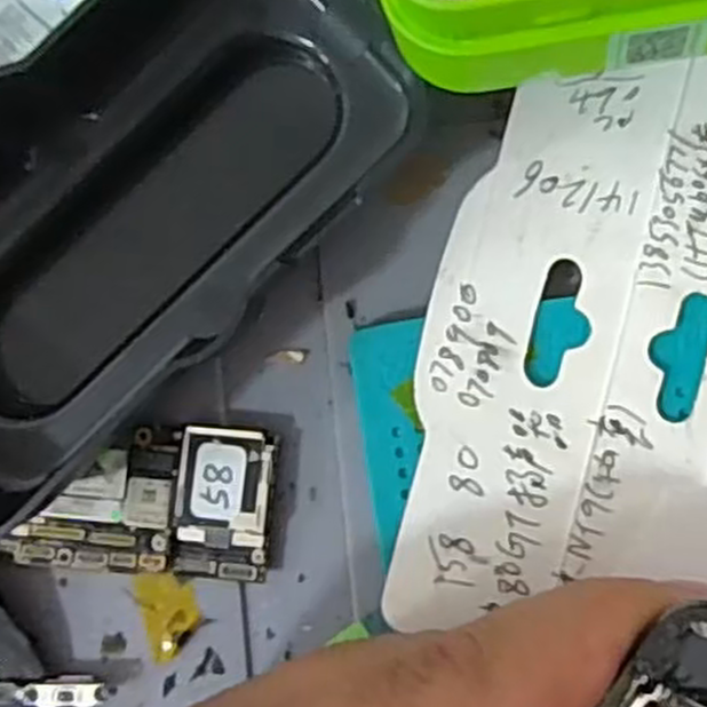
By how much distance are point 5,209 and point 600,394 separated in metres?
0.11

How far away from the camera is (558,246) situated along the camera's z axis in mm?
150

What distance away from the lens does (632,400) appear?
148mm

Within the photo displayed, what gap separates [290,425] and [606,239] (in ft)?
0.22

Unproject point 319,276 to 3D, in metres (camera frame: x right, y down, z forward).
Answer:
(-0.005, -0.015, 0.166)

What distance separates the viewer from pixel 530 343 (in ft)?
0.50

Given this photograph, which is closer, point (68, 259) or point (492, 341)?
point (492, 341)

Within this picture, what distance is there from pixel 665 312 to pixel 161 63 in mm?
98

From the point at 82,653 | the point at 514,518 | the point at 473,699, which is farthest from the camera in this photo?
the point at 82,653

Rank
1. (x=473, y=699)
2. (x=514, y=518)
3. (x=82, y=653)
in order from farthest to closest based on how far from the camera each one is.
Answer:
1. (x=82, y=653)
2. (x=514, y=518)
3. (x=473, y=699)

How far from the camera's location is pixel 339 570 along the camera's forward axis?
0.17 m

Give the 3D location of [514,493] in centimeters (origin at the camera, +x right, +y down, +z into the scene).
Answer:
(2.8, 2.4, 15.2)

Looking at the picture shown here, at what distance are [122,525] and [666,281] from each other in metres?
0.10

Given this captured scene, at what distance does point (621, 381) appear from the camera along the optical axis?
14.8cm

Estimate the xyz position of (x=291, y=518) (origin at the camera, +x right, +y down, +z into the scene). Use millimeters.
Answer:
(-10, 29, 169)

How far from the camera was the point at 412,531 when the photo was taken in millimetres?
154

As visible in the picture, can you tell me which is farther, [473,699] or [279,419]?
[279,419]

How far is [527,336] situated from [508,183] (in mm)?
27

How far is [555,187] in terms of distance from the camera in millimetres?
150

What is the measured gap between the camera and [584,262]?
150 millimetres

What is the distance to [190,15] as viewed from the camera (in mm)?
158

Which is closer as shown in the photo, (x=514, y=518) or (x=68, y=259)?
(x=514, y=518)
